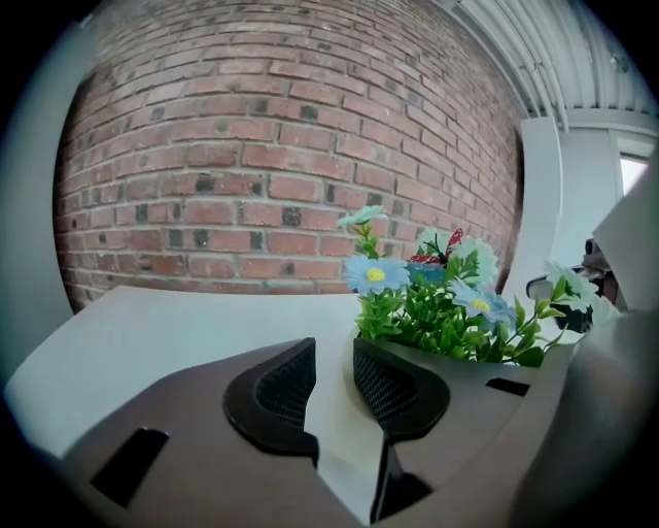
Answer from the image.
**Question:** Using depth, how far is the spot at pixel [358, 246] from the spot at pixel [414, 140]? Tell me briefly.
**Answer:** It comes to 0.343 metres.

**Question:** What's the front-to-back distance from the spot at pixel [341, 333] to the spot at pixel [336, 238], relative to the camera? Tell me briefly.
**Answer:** Something like 0.097 metres.

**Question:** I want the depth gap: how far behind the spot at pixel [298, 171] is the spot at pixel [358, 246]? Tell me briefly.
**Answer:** Roughly 0.092 metres.

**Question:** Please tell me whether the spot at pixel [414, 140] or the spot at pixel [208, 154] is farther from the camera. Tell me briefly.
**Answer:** The more distant is the spot at pixel [414, 140].

